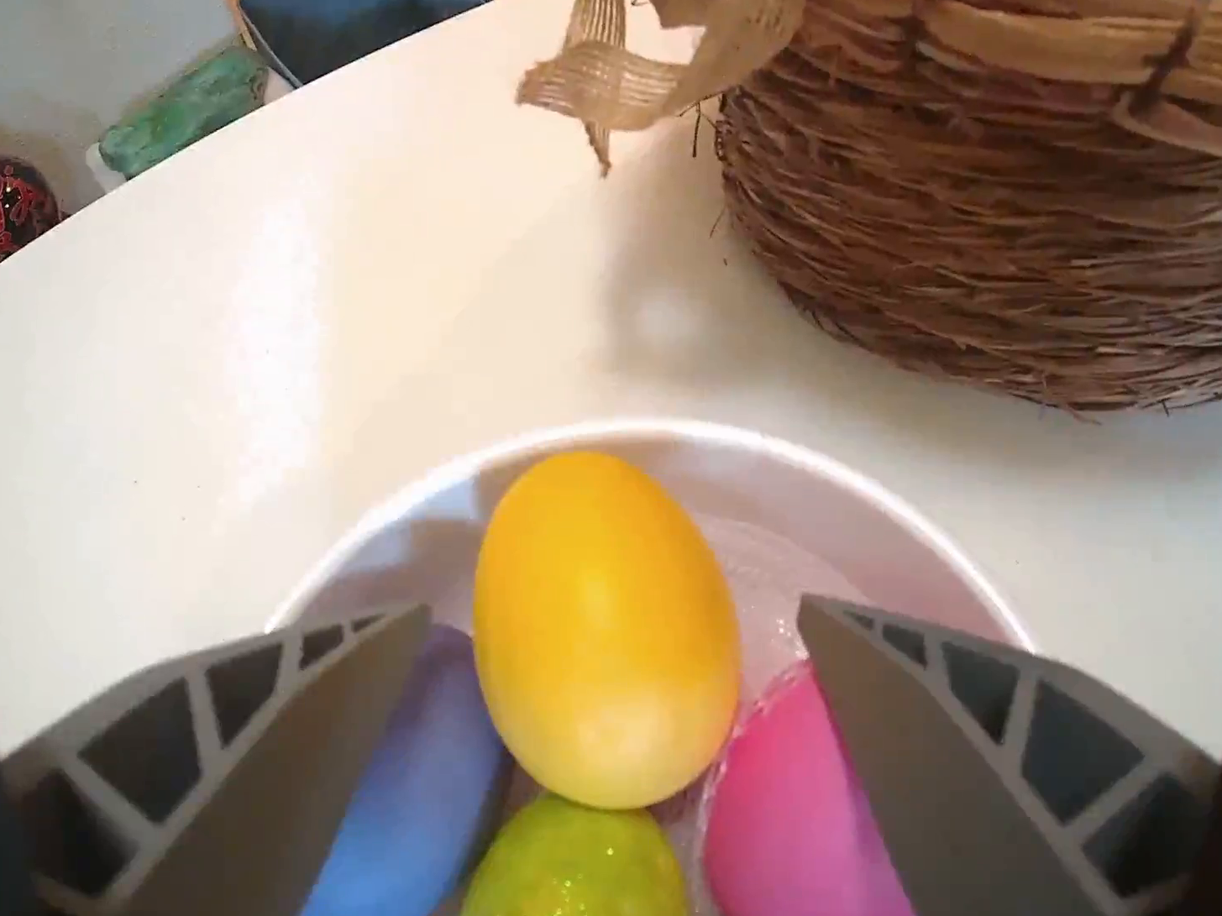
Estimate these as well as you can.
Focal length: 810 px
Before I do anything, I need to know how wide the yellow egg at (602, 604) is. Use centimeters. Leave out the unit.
3.9

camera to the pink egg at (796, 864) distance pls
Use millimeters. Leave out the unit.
110

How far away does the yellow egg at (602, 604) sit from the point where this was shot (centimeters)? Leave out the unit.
11.4

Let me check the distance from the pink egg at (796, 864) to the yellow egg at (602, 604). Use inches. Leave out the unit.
1.8

